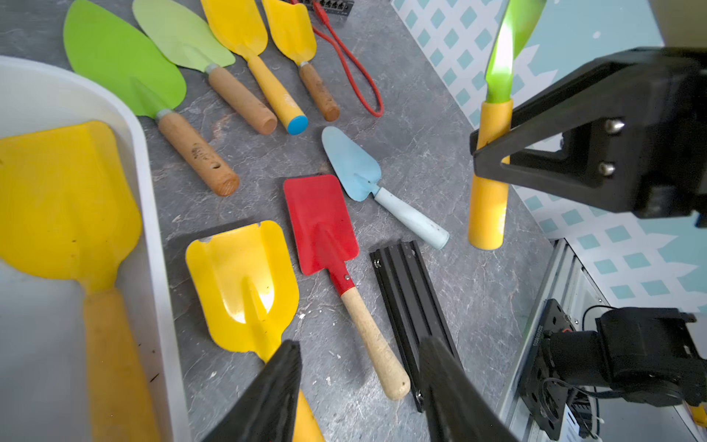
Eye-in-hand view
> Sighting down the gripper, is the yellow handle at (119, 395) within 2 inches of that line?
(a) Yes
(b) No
(b) No
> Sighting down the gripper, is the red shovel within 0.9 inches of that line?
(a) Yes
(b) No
(b) No
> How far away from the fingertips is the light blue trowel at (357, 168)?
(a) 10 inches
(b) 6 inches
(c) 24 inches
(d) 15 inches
(a) 10 inches
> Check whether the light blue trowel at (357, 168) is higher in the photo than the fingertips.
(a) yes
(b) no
(a) yes
